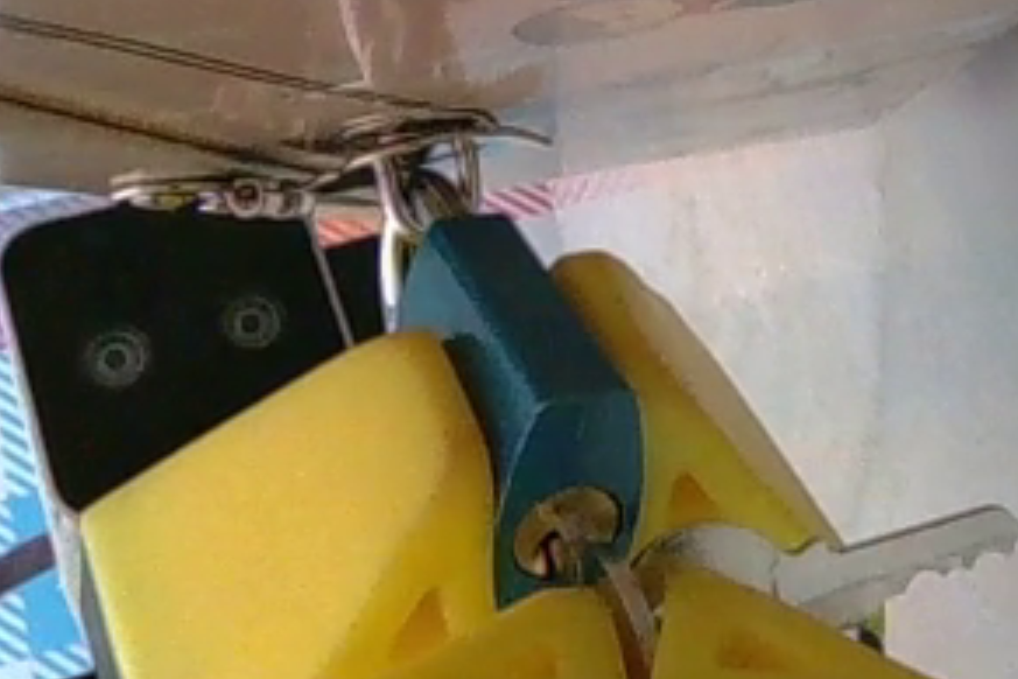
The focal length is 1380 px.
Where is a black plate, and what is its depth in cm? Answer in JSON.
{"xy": [173, 337], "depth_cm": 18.5}
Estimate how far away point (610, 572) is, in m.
0.090
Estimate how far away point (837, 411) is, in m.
0.347
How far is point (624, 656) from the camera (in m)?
0.080
